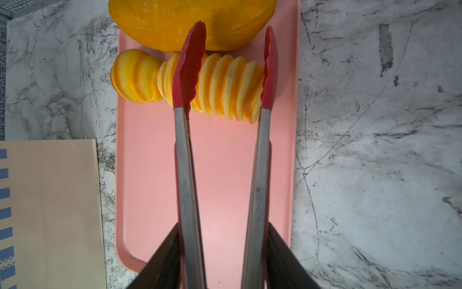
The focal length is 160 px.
Is the small ridged roll at pixel 133,77 neither right of the centre nor in the exact middle of the photo?
1: no 2: yes
Answer: 2
If a visual-servo error is the large ridged roll at pixel 225,85's pixel position minus the small ridged roll at pixel 133,77's, does the x part of that error point right or left?
1: left 2: right
Answer: 2
